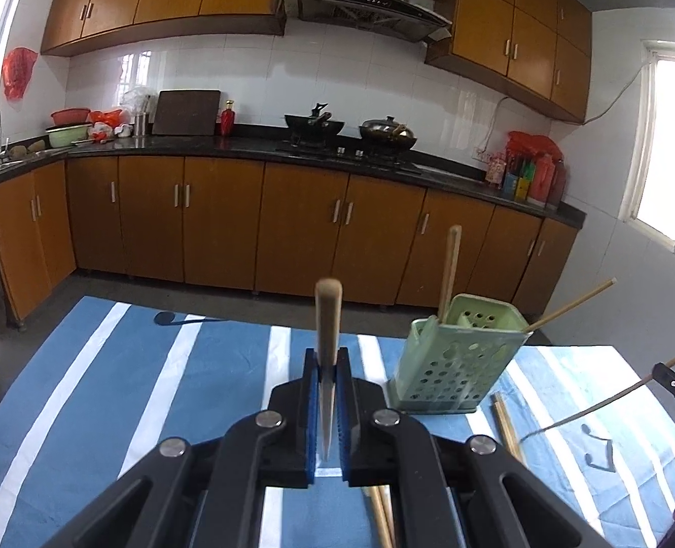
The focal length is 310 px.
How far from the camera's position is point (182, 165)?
1.199 m

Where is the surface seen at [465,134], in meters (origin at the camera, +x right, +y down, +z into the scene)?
(0.837, -0.914, 1.767)

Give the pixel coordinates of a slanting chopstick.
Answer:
(576,303)

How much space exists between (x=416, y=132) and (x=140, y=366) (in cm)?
189.1

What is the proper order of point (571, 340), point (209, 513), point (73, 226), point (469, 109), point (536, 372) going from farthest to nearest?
point (469, 109)
point (571, 340)
point (73, 226)
point (536, 372)
point (209, 513)

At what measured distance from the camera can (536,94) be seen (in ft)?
4.380

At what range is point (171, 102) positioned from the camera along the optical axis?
1.452 meters

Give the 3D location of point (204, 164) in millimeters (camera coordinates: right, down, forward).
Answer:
(-576, -482, 1212)

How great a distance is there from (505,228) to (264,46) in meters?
1.703

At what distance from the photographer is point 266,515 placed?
203mm

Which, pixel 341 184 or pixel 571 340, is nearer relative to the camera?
pixel 341 184

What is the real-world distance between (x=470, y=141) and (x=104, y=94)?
2482 mm

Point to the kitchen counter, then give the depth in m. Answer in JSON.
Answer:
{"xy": [252, 147], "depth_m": 1.327}

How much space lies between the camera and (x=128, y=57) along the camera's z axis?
1302 millimetres

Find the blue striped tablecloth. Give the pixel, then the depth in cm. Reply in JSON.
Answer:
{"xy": [125, 381], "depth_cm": 28.5}

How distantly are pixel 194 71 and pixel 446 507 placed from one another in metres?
2.078

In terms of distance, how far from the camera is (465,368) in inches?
12.23

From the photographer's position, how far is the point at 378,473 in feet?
0.201

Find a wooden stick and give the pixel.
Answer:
(449, 270)

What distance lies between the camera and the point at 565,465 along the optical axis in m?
0.272

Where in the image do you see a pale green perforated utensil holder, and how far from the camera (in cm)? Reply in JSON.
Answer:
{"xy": [455, 357], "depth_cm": 30.1}

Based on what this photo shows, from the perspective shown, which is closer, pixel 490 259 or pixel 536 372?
pixel 536 372
